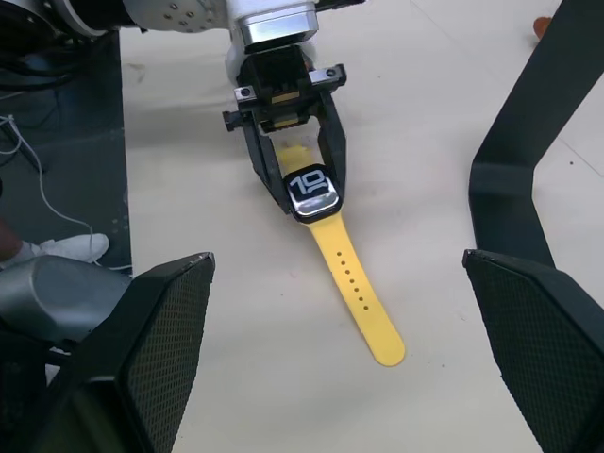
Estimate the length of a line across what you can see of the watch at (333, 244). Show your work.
Physical span ≈ 16.7 cm
Edge pixels: (292, 147), (385, 365)
Span in pixels = √((385 − 292)² + (365 − 147)²) = 237 px
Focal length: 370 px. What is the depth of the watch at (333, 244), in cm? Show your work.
Distance = focal length × physical span ÷ span in pixels = 370 × 16.7 ÷ 237 = 26.1 cm
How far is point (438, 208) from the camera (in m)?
0.292
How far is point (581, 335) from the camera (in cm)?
6.1
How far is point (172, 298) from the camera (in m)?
0.074
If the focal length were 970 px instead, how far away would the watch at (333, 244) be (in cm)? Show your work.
Distance = focal length × physical span ÷ span in pixels = 970 × 16.7 ÷ 237 = 68.4 cm
